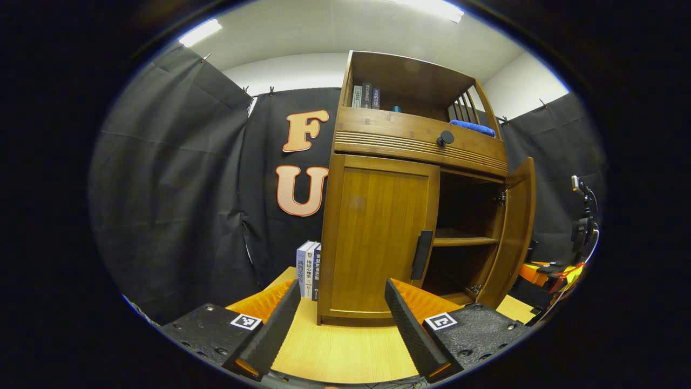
When point [444, 304] and point [363, 89] are compared by camera distance, the farther is point [363, 89].
When point [291, 172] and point [373, 192] are compared by camera distance, the farther is point [291, 172].
When point [275, 73] and point [376, 316] are compared by camera distance, the farther is point [275, 73].
Measured from the camera, point [389, 186] is 396 mm away.
